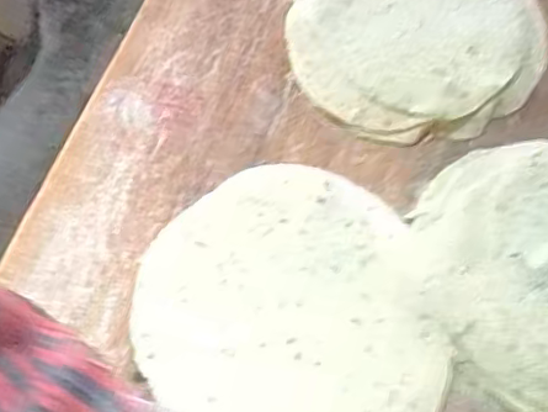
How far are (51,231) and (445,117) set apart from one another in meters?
0.24

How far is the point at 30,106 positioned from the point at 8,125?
62 millimetres

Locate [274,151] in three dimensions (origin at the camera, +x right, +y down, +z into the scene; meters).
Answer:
(0.000, -0.033, 0.443)

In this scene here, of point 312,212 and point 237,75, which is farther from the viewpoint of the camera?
point 237,75

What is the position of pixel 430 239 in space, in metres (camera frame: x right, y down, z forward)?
(0.085, 0.018, 0.404)

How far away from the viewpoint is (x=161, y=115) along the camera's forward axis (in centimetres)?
45.0

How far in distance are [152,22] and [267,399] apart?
10.35 inches

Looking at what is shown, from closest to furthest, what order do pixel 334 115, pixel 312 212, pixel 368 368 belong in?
pixel 368 368, pixel 312 212, pixel 334 115

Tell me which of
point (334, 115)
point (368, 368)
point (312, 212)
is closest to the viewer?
point (368, 368)

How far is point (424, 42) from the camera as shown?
46.7 centimetres

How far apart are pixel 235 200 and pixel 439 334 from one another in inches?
5.10

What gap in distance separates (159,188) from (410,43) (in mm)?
183

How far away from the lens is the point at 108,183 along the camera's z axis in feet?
1.39

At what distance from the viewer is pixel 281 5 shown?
0.50 m

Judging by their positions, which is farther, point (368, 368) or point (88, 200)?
point (88, 200)

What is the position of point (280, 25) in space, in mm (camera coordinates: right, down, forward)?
(4, -120, 486)

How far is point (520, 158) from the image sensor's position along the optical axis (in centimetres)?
43.2

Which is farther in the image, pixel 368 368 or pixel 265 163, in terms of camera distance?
pixel 265 163

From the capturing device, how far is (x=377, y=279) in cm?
39.1

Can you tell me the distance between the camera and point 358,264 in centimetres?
39.5

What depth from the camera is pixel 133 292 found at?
38.5 cm

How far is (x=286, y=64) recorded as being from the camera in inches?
18.53

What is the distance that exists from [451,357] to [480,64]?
0.19m
